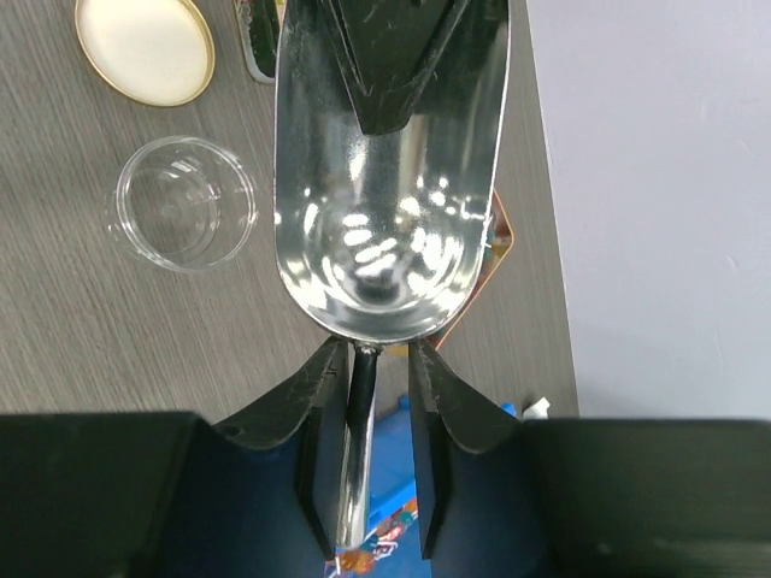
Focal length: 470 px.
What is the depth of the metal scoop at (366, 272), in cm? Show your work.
True size ≈ 5.5 cm
Edge pixels: (280, 271), (477, 275)
Size in pixels = √((477 − 280)² + (275 − 271)²) = 197 px
Distance from the camera = focal length × true size ÷ size in pixels = 470 × 5.5 ÷ 197 = 13.1 cm
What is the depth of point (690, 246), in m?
0.56
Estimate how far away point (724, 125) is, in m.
0.50
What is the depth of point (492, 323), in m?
0.58
